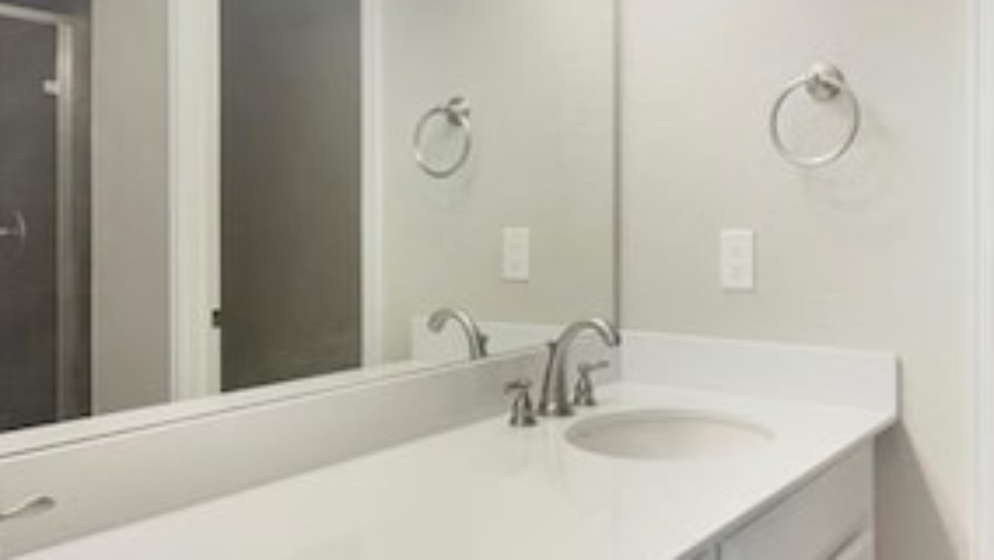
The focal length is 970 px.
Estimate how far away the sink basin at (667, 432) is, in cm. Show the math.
Endpoints: (564, 436), (771, 436)
True size ≈ 37.1 cm
Apparent size = 771 − 564 = 207 px
Depth = focal length × true size ÷ apparent size = 970 × 37.1 ÷ 207 = 173.9 cm
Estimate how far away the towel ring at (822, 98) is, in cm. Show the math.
Endpoints: (817, 63), (817, 170)
True size ≈ 19.0 cm
Apparent size = 170 − 63 = 107 px
Depth = focal length × true size ÷ apparent size = 970 × 19.0 ÷ 107 = 172.2 cm
